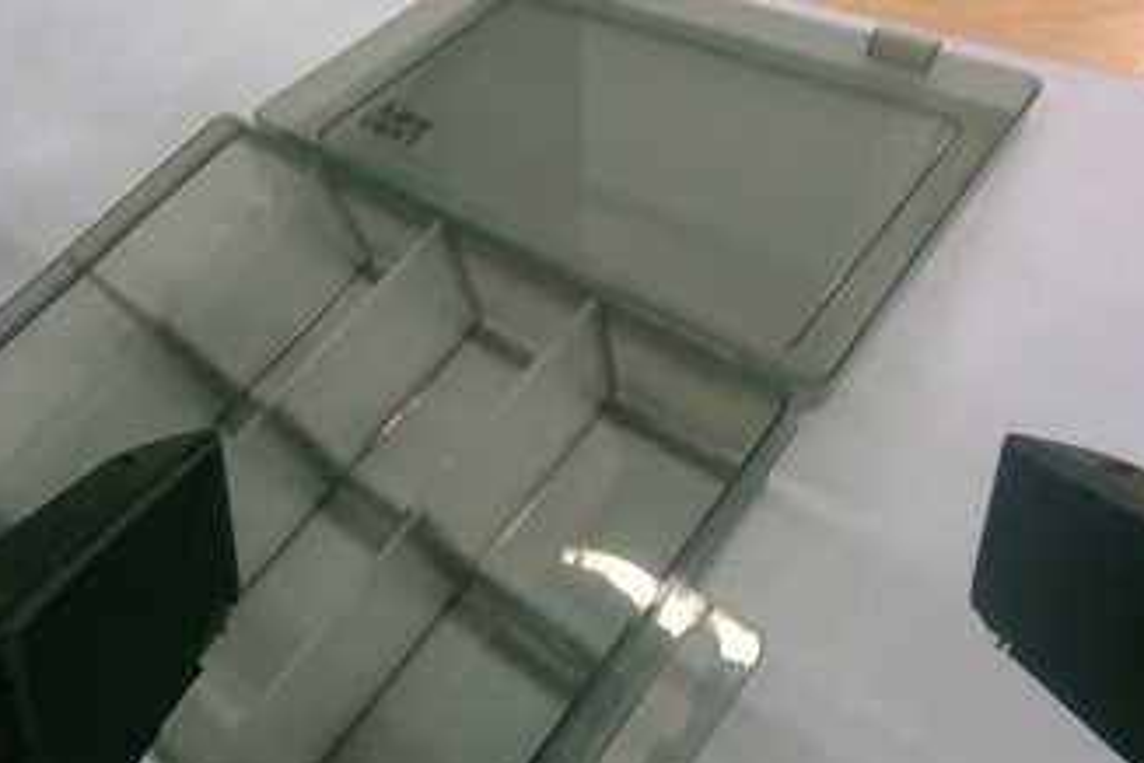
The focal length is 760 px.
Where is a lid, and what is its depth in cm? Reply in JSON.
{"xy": [725, 152], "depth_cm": 24.2}
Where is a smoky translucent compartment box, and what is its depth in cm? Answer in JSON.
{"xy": [435, 295], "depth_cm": 20.2}
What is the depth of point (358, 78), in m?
0.299
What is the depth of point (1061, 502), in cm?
7.9
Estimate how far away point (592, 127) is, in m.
0.259
